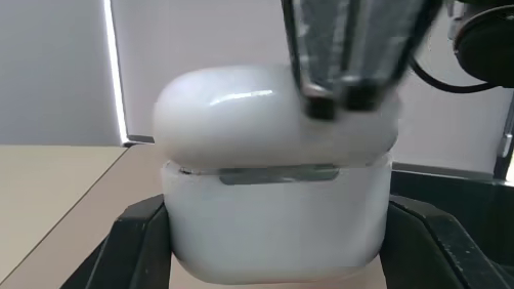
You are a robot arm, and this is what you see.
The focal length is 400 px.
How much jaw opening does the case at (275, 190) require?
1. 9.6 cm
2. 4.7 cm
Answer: 2
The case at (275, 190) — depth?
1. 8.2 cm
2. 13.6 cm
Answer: 1
